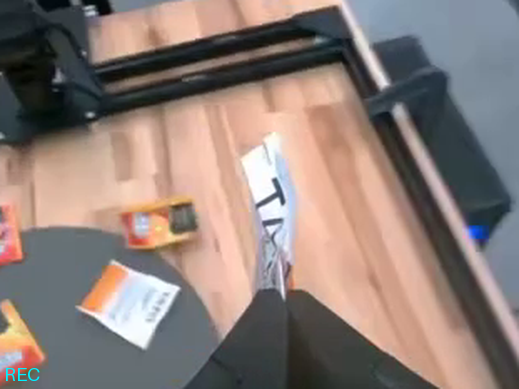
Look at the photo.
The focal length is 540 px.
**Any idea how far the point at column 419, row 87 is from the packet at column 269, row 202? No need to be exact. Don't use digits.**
fifty-three centimetres

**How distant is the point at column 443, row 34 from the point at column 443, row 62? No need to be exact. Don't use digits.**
thirteen centimetres

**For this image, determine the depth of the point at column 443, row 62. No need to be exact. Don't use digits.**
one hundred eighty-one centimetres

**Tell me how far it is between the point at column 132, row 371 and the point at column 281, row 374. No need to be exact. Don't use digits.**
forty-four centimetres

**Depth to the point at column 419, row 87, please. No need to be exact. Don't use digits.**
sixty-one centimetres

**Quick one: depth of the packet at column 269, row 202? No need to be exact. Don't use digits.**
twelve centimetres

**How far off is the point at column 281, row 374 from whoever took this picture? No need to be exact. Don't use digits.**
seven centimetres

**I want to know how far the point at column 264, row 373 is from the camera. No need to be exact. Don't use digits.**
seven centimetres

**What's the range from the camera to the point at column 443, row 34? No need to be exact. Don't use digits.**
one hundred eighty-eight centimetres

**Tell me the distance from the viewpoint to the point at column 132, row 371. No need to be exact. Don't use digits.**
forty-eight centimetres

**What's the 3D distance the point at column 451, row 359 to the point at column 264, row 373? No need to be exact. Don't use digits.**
forty-six centimetres

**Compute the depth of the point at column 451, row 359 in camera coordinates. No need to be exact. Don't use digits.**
forty-eight centimetres

